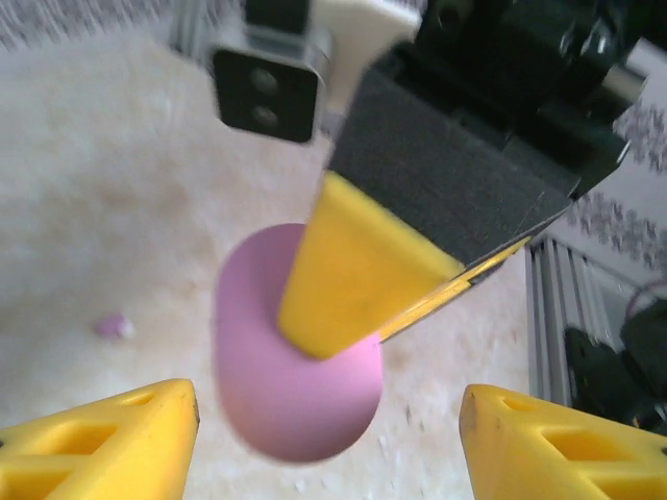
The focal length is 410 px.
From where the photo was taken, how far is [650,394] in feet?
1.349

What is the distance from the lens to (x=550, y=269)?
0.642 metres

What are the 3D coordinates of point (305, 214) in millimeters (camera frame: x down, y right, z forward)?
(-49, -26, 512)

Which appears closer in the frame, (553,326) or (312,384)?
(312,384)

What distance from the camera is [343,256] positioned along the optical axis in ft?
0.278

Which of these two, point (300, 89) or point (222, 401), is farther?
point (300, 89)

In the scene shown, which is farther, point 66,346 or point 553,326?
point 553,326

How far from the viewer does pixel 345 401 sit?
0.095m

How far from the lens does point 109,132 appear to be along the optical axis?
0.485 m

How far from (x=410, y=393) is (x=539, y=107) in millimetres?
332

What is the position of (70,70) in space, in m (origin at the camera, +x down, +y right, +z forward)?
(-0.243, -0.340, 0.538)

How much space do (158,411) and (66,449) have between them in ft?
0.049

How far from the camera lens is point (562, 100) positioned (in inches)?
4.13

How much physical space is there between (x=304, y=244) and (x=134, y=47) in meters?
0.707

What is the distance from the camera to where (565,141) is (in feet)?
0.334

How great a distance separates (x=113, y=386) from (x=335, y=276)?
0.279 meters

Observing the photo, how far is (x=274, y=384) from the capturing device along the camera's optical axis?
0.094m
